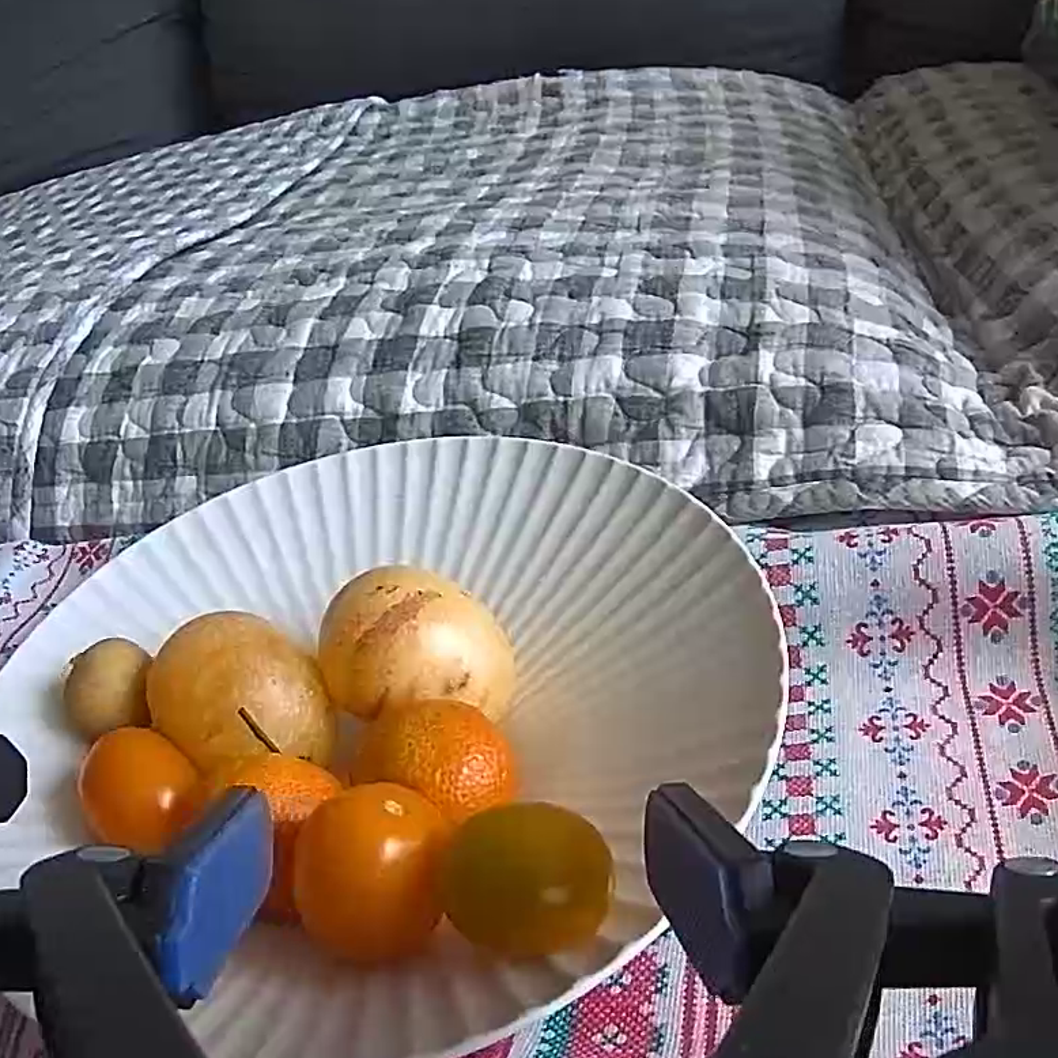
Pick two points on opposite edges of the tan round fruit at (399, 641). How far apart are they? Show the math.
Physical span ≈ 4.5 cm
Edge pixels: (320, 641), (509, 643)
Span in the image = √((509 − 320)² + (643 − 641)²) = 189 px
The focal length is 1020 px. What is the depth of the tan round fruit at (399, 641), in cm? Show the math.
Depth = focal length × physical span / span in the image = 1020 × 4.5 / 189 = 24.3 cm
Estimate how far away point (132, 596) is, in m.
0.30
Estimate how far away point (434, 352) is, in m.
0.35
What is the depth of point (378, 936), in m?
0.18
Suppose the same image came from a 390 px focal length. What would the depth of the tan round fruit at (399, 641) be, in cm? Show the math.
Depth = focal length × physical span / span in the image = 390 × 4.5 / 189 = 9.3 cm
